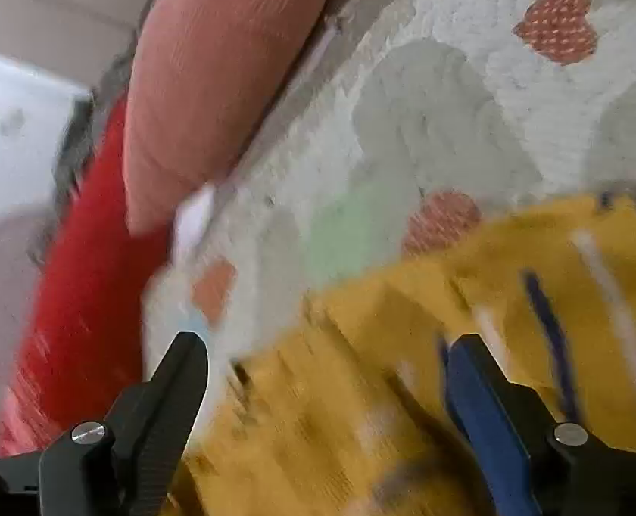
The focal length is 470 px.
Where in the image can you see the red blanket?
(79, 303)

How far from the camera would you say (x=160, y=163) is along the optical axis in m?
0.478

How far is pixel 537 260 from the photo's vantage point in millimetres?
145

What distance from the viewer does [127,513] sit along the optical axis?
0.216 feet

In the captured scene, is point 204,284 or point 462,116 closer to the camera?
point 462,116

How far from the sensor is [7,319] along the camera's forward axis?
4.391 ft

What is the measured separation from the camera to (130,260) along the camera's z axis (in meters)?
0.687

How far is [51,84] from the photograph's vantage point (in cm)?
196.6

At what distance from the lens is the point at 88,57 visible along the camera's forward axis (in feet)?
6.354

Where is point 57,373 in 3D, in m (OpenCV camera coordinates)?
(-0.362, 0.168, 0.564)

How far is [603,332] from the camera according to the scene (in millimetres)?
116

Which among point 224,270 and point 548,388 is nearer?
point 548,388

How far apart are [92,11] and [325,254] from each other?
6.828 feet

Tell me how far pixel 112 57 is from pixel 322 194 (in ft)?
6.972

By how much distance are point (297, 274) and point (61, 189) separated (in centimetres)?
93.4

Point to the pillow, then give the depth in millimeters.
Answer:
(222, 60), 383 millimeters

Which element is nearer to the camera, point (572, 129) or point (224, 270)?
point (572, 129)

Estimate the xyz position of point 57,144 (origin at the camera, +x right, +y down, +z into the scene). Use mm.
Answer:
(-1184, -489, 1831)

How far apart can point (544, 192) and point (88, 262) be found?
67.2 centimetres
